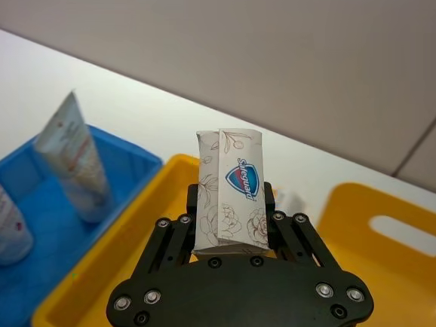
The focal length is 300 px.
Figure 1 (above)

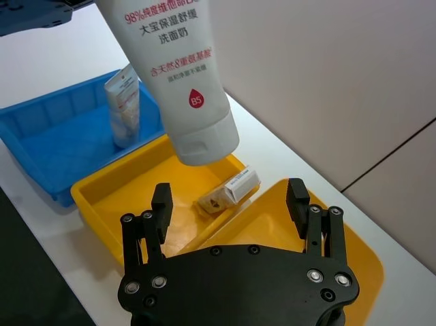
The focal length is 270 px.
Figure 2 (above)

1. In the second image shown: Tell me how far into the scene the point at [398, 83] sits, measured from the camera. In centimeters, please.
39.8 centimetres.
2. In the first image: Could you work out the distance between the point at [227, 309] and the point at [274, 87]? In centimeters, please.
42.6 centimetres.
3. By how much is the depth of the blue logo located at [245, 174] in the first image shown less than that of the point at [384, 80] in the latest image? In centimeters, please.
25.6 centimetres.
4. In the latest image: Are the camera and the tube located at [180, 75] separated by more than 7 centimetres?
Yep.
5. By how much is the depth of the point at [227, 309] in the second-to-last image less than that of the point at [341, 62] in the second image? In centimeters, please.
34.3 centimetres.
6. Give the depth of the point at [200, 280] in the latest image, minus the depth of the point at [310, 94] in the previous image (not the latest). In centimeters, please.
-34.9 centimetres.
